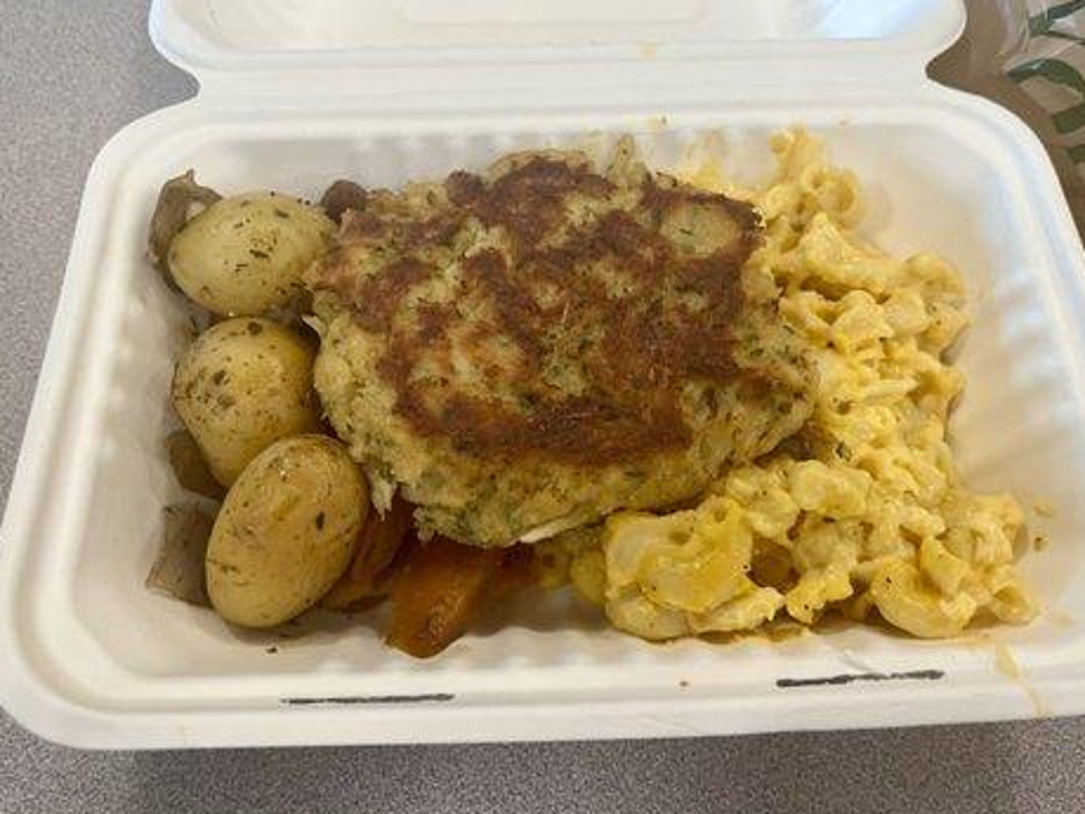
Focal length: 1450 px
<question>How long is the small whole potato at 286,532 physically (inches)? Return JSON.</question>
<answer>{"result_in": 1.6}</answer>
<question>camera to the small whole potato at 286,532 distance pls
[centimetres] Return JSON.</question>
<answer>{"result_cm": 27.8}</answer>
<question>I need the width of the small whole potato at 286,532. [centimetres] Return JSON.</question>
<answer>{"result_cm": 2.7}</answer>
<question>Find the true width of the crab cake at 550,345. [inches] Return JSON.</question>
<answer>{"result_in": 3.8}</answer>
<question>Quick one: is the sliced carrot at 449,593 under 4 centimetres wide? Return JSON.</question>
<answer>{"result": true}</answer>
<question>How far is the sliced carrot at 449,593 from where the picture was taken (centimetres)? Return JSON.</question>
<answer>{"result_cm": 29.4}</answer>
